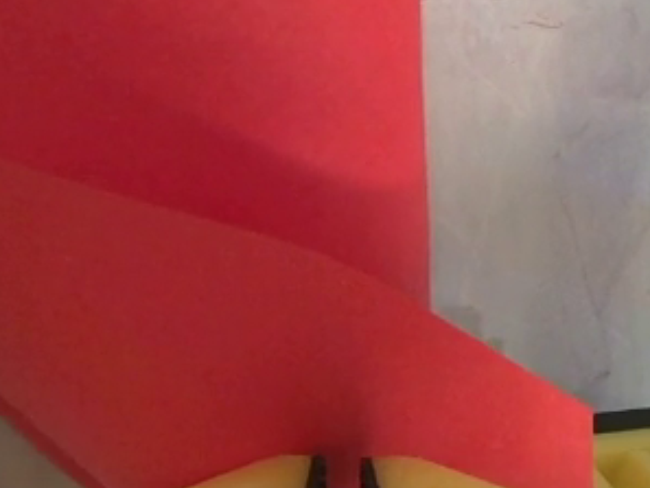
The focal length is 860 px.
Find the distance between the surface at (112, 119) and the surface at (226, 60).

Approx. 1.3 centimetres.

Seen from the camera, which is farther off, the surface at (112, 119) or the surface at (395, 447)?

The surface at (395, 447).

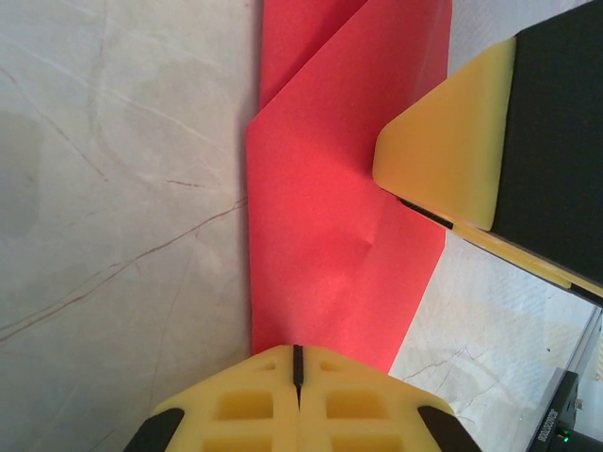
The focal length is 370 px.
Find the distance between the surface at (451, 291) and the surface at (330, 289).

Approx. 9.1 centimetres.

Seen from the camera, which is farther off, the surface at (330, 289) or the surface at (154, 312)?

The surface at (330, 289).

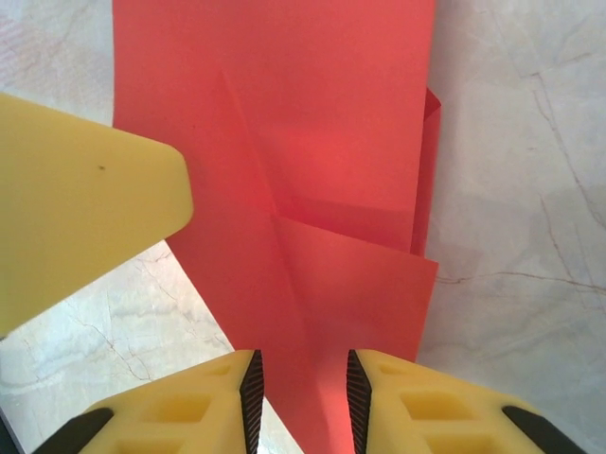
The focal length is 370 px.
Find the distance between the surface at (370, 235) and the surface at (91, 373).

Approx. 21.6 centimetres.

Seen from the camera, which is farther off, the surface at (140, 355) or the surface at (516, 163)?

The surface at (140, 355).

